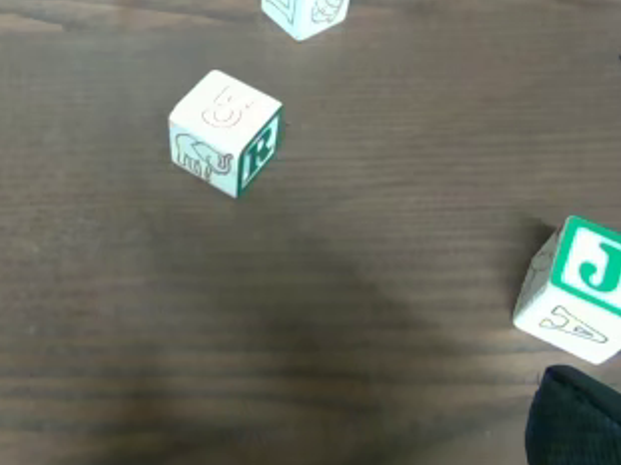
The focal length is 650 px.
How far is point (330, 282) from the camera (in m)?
0.225
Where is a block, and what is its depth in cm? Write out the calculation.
Position in the image: (592, 284)
Edges: (565, 351), (618, 234)
Apparent span = √((618 − 565)² + (351 − 234)²) = 128 px
Actual span ≈ 4.1 cm
Distance from the camera = focal length × actual span ÷ apparent span = 650 × 4.1 ÷ 128 = 20.8 cm
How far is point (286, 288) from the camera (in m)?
0.224
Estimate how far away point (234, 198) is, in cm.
24.4
